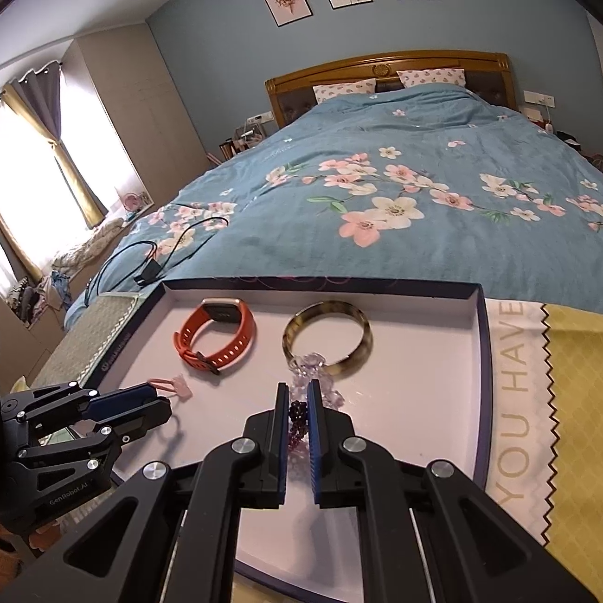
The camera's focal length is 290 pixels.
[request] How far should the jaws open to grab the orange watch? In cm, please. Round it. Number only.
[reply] 7
